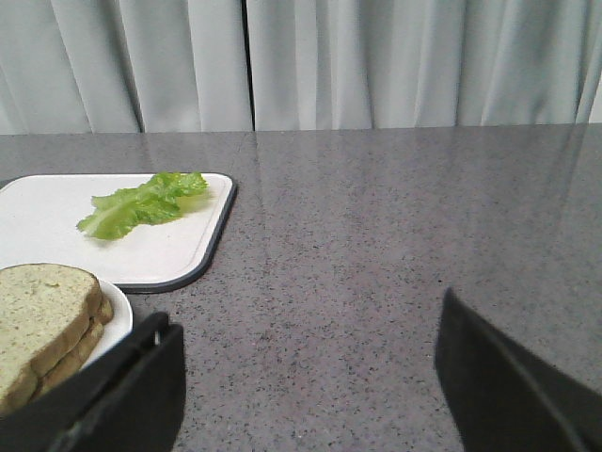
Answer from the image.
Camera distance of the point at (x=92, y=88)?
The distance between the camera and the point at (x=92, y=88) comes out to 76.5 centimeters.
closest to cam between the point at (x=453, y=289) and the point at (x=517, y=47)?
Of the point at (x=517, y=47) and the point at (x=453, y=289), the one nearer the lens is the point at (x=453, y=289).
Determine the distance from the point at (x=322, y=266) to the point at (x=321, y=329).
The straight-line distance between the point at (x=322, y=266) and the point at (x=321, y=329) is 8.4 centimeters.
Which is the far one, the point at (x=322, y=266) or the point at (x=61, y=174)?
Between the point at (x=61, y=174) and the point at (x=322, y=266), the one that lies farther from the camera is the point at (x=61, y=174).
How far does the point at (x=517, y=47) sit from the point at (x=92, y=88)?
The 3D distance between the point at (x=92, y=88) and the point at (x=517, y=47) comes to 67.5 centimeters.
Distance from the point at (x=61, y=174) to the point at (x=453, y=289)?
As the crow flies, the point at (x=453, y=289) to the point at (x=61, y=174) is 54.8 centimeters.
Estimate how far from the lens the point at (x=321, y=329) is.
Looking through the camera, the point at (x=321, y=329) is about 37.5 centimeters away.
